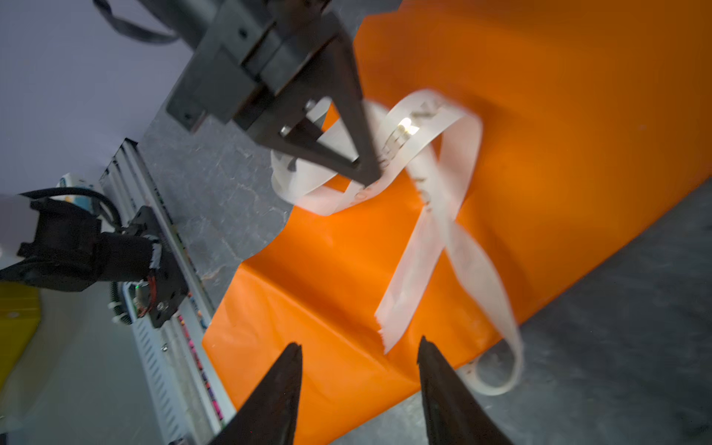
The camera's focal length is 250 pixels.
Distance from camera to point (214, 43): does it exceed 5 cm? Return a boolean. true
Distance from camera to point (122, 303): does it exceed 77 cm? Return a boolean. false
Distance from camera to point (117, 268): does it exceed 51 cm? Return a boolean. false
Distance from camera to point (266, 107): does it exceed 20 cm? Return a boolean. false
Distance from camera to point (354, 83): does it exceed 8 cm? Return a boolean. true
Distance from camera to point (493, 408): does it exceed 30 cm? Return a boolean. false
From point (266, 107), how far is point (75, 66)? 59.1 cm
